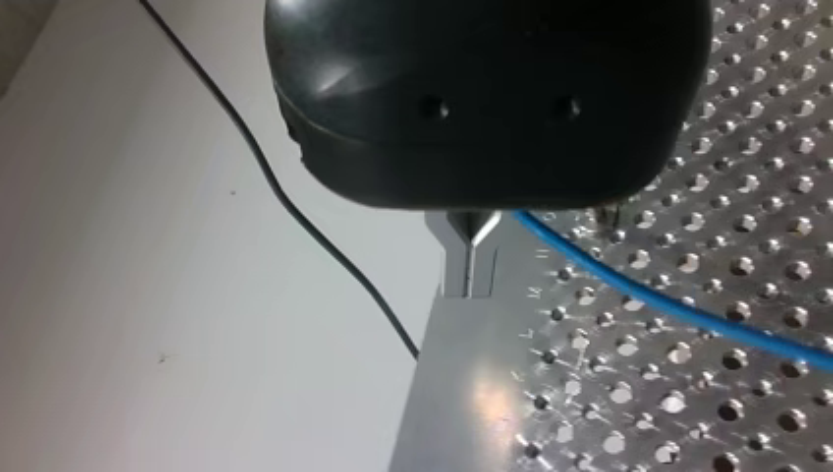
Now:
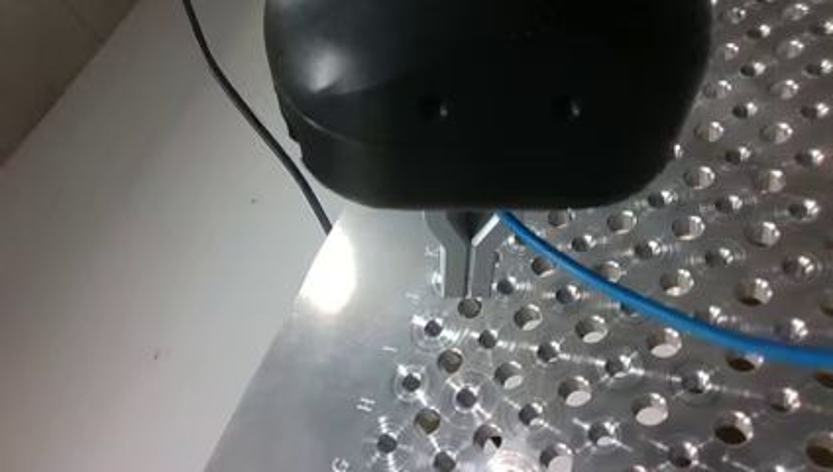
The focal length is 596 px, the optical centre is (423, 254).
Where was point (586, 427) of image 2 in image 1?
out of view
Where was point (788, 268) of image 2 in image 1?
[818, 398]
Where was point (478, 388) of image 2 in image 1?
out of view
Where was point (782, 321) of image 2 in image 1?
[818, 445]
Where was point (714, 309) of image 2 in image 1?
[764, 435]
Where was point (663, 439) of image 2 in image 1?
out of view
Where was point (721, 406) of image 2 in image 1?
out of view
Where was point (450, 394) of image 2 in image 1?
out of view
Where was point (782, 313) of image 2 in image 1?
[817, 439]
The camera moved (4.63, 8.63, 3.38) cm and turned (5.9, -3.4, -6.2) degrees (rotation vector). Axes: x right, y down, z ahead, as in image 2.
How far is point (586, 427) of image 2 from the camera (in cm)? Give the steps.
Same point in image 1: out of view, so can't triangulate
Depth by eye ≈ 16.6 cm
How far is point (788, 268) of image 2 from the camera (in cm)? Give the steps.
Same point in image 1: (818, 398)
Lens distortion: small
Without the rotation = (818, 398) rotated by (-5.9, 3.4, 6.2) degrees = (863, 520)
Shift in y = 520 − 268 = 252 px
Pixels from centre = 520 − 254 = 266 px
Depth = (focal length × move down − pixels from centre × move ahead) / shift = (596 × 8.63 − 266 × 3.38) / 252 = (5143.48 − 899.08) / 252 = 4244.4 / 252 = 16.8 cm
